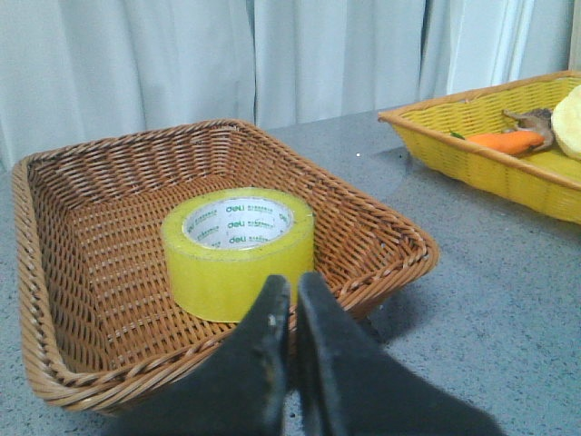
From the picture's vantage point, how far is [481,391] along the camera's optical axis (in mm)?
267

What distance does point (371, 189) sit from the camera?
51.1 centimetres

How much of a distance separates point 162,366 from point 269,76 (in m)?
0.529

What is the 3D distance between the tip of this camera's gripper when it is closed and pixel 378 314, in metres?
0.224

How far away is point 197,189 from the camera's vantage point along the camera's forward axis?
0.482 metres

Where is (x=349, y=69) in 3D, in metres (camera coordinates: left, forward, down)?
(-0.097, 0.737, -0.214)

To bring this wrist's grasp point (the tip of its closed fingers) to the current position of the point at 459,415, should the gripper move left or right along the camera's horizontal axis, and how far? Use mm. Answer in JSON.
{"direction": "right", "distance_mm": 21}

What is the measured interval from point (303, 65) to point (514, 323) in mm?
518

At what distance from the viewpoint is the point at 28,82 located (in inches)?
20.87

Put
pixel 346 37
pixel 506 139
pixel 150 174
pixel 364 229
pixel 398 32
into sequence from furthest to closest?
pixel 398 32 → pixel 346 37 → pixel 506 139 → pixel 150 174 → pixel 364 229

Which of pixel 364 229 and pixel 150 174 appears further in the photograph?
pixel 150 174

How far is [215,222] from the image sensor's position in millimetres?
352

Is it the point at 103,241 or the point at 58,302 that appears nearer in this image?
the point at 58,302

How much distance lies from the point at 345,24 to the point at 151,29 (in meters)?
0.291

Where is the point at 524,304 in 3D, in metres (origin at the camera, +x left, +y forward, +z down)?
(-0.173, 0.336, 0.078)

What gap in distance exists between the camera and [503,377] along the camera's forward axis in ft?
0.906

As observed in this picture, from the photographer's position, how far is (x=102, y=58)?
1.832 feet

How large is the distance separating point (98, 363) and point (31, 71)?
1.345ft

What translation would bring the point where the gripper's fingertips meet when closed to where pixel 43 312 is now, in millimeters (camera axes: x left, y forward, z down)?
(128, 117, 25)

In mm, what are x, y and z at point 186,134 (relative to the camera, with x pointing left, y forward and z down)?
(116, 497, -72)

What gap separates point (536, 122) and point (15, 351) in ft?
2.066

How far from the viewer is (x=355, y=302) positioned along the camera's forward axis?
9.57 inches

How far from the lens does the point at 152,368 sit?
20.1cm

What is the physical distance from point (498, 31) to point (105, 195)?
0.771 m

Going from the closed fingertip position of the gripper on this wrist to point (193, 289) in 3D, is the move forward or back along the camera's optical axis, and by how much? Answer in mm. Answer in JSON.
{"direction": "forward", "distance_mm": 173}

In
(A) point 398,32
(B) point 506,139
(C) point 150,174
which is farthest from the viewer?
(A) point 398,32

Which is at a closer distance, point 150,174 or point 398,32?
point 150,174
